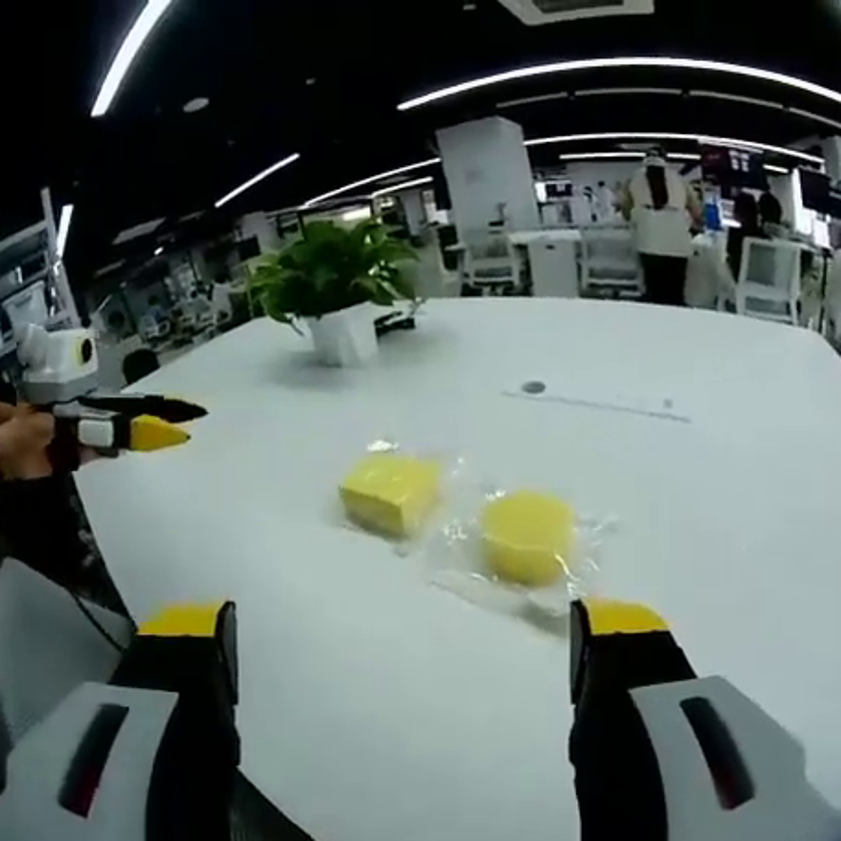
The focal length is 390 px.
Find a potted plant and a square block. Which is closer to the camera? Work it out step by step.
Potted plant: at (334, 286), depth ≈ 75.5 cm
Square block: at (391, 492), depth ≈ 37.9 cm
Comparison: 37.9 < 75.5
Closer: square block
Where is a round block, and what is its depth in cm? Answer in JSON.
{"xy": [525, 534], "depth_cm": 29.8}
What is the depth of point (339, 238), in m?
0.72
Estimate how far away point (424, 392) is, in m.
0.65
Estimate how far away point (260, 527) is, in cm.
43.7
